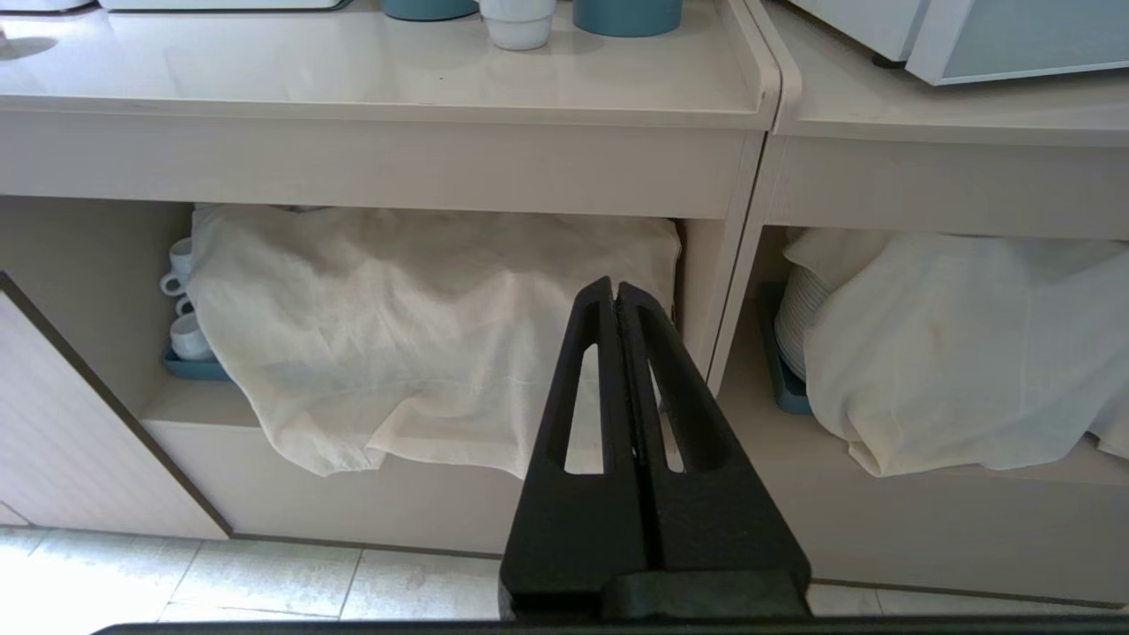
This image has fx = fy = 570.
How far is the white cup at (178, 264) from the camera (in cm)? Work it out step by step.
True size ≈ 9.6 cm
Opposite edges: (170, 296), (186, 238)
Size in the image = √((186 − 170)² + (296 − 238)²) = 60 px
Depth = focal length × true size / size in the image = 570 × 9.6 / 60 = 91.2 cm
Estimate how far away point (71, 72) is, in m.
0.522
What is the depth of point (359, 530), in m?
1.028
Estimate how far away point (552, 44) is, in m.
0.565
